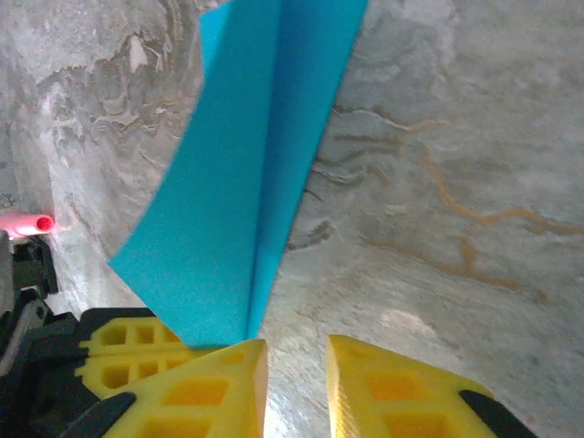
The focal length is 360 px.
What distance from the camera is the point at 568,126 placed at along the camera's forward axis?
0.226ft

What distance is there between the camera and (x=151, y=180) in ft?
0.682

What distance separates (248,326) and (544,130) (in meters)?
0.122

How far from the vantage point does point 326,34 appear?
0.100 meters

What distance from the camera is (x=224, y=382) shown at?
0.069 meters

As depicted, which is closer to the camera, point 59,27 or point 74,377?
point 74,377

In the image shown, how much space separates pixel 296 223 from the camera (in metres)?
0.128

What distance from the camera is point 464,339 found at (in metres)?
0.092

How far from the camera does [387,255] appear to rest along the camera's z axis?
4.08 inches

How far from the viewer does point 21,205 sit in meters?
0.582

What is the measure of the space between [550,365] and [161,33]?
196 mm

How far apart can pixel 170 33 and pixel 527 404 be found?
19.1 cm

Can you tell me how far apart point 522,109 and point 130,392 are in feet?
0.313

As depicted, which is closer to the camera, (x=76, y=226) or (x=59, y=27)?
(x=59, y=27)

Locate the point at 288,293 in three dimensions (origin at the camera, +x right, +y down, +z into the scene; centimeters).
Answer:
(-0.2, 2.9, 13.8)

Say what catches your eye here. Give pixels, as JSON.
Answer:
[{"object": "paper", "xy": [246, 182]}]

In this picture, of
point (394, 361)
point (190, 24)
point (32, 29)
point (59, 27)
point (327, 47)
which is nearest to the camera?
point (394, 361)

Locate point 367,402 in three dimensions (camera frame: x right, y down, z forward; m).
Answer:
(0.013, 0.031, 0.060)
